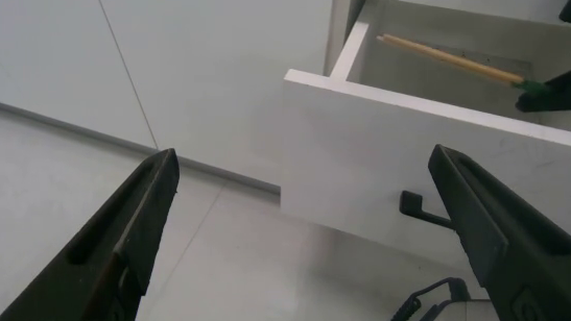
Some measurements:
Is pixel (x=474, y=120) farther from the camera than pixel (x=153, y=3), or is it the other way around? Between pixel (x=153, y=3) and pixel (x=474, y=120), the one that lies farther from the camera is pixel (x=153, y=3).
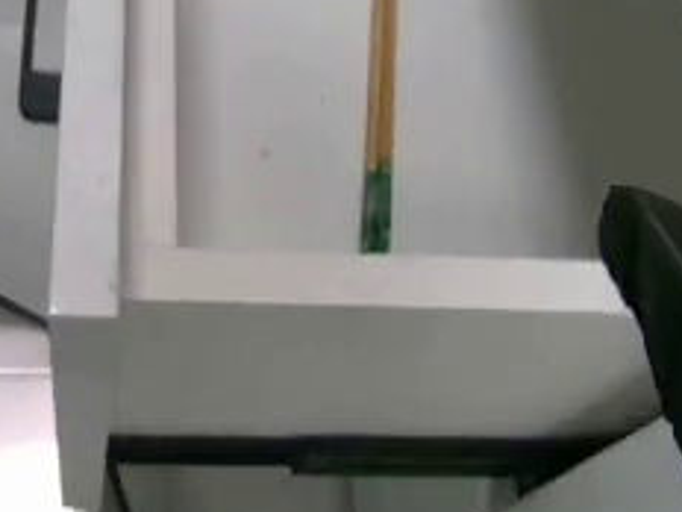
Is pixel (x=80, y=160) farther from the camera than pixel (x=277, y=189), or is it the other way around? Between pixel (x=277, y=189) and pixel (x=80, y=160), the one that lies farther from the camera is pixel (x=277, y=189).
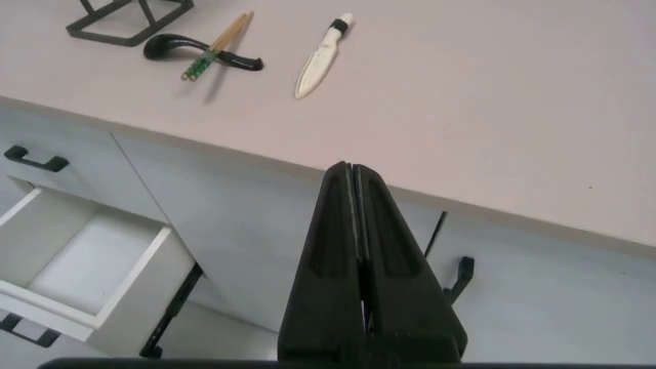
Is pixel (x=558, y=29) farther from the camera than pixel (x=428, y=179), or is it the other way around? Between pixel (x=428, y=179) and pixel (x=558, y=29), the one that lies farther from the camera is pixel (x=558, y=29).
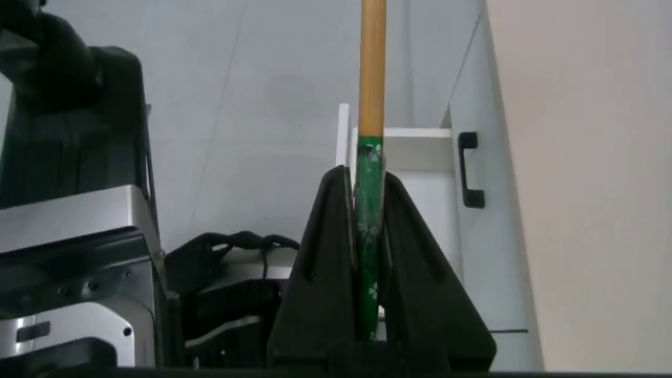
Is pixel (x=284, y=74) farther from the camera than pixel (x=517, y=36), or is it the other way around? Between pixel (x=517, y=36) and pixel (x=284, y=74), the one that lies farther from the camera is pixel (x=284, y=74).
